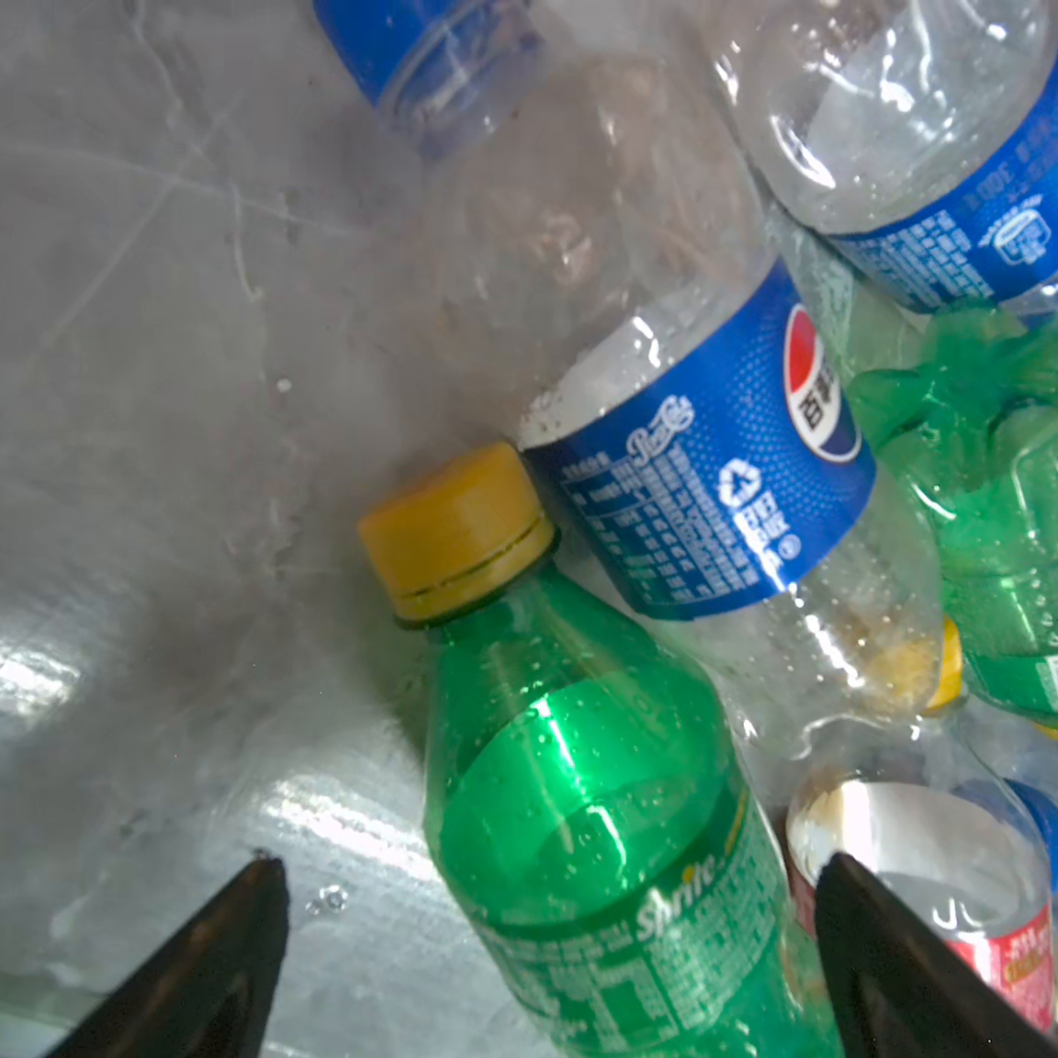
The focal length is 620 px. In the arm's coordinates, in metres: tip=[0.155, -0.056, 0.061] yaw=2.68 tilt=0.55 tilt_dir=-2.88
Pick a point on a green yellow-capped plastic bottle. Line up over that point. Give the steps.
Green yellow-capped plastic bottle: at (555, 726)
Spot straight below the gripper: (549, 897)
Gap right in the picture ~ 0.002 m
Gap up in the picture ~ 0.025 m
Picture right, in the arm's axes = (cos(yaw), sin(yaw)) = (cos(2.68), sin(2.68)) = (-0.895, 0.445)
Picture up, in the arm's axes = (-sin(yaw), cos(yaw)) = (-0.445, -0.895)
Move = gap right * picture right + gap up * picture up = 0.002 * (-0.895, 0.445) + 0.025 * (-0.445, -0.895) = (-0.013, -0.021) m
Target = tip + move = (0.155, -0.056) + (-0.013, -0.021) = (0.142, -0.077) m
Length of the move = sqrt((-0.013)**2 + (-0.021)**2) = 0.025 m
Lined up before the move (within 0.02 m)? 0.025 >= 0.02, so no
